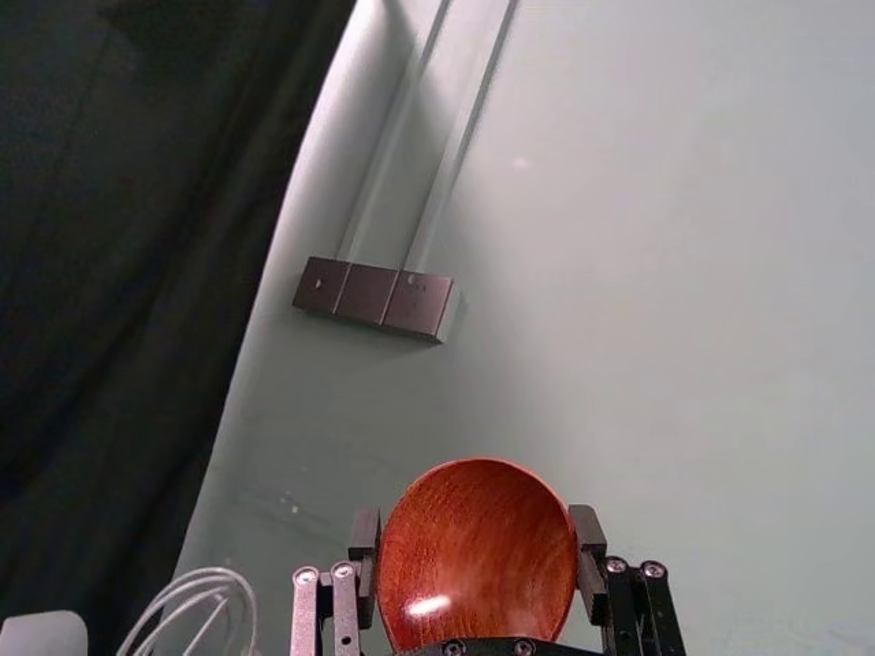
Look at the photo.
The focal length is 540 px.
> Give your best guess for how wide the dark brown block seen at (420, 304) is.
I'd put it at 3.7 in.
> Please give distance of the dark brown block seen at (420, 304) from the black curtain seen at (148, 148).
Just about 17.4 in.
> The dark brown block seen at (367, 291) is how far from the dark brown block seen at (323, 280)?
I get 3.4 in.
